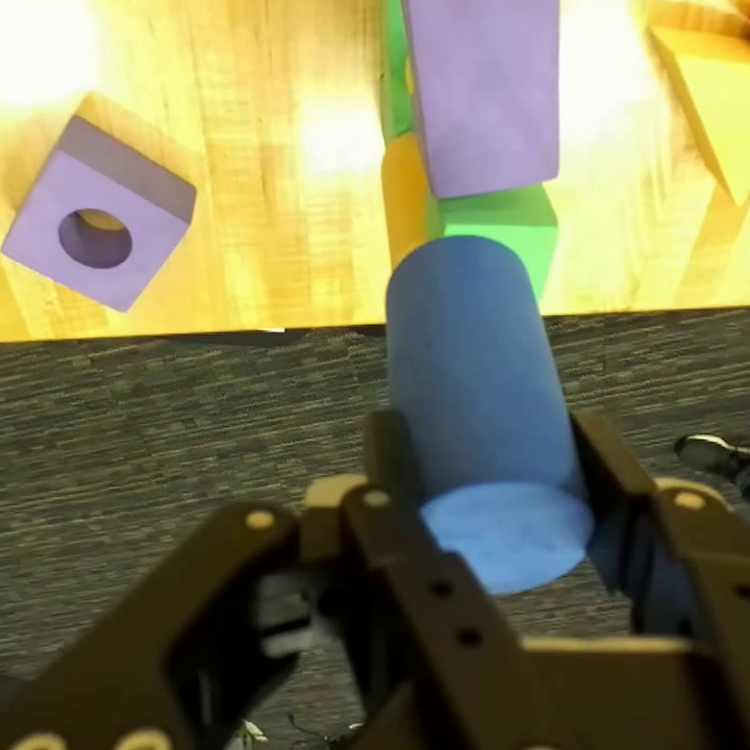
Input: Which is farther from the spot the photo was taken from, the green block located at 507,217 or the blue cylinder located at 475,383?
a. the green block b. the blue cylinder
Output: a
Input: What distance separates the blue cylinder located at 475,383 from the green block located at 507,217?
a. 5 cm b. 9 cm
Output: b
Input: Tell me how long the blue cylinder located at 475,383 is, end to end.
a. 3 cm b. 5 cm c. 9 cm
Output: c
